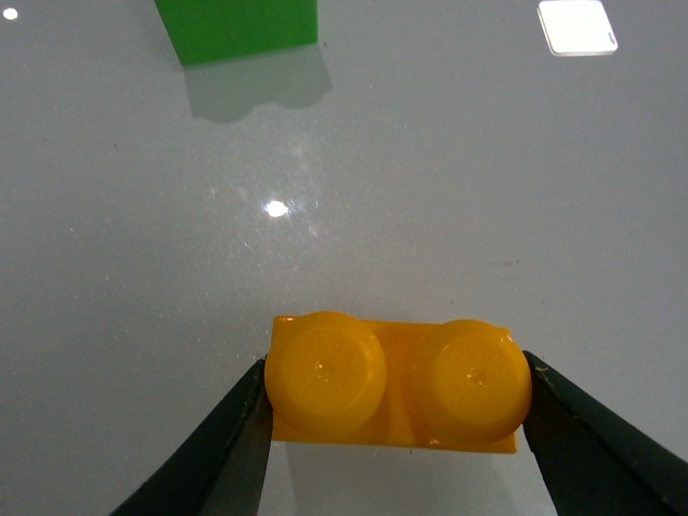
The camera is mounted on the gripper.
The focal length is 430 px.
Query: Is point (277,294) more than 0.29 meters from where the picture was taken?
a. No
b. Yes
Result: a. No
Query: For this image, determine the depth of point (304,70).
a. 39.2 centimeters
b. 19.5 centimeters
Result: b. 19.5 centimeters
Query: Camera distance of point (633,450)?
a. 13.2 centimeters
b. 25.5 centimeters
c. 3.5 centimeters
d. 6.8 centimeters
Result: d. 6.8 centimeters
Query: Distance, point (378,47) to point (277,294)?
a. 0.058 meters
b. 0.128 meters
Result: b. 0.128 meters
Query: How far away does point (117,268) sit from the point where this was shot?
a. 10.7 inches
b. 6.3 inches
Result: b. 6.3 inches
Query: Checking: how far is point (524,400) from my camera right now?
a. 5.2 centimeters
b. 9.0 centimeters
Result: b. 9.0 centimeters
